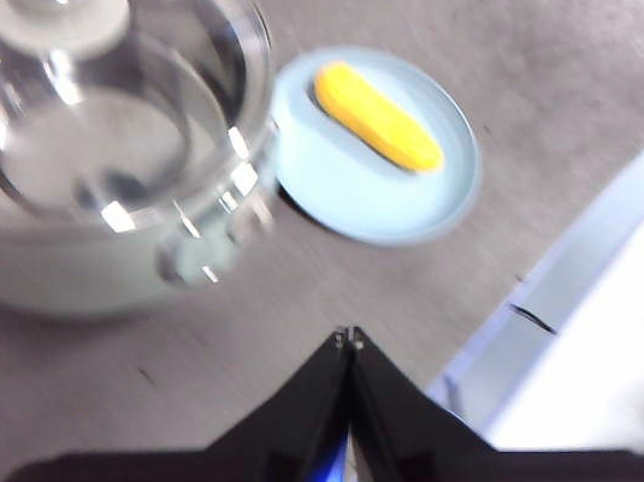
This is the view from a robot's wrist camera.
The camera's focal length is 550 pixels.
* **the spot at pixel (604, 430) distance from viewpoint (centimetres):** 44.2
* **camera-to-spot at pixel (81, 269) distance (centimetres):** 31.1
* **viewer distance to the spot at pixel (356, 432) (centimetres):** 10.9
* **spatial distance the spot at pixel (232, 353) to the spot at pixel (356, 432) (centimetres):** 30.9
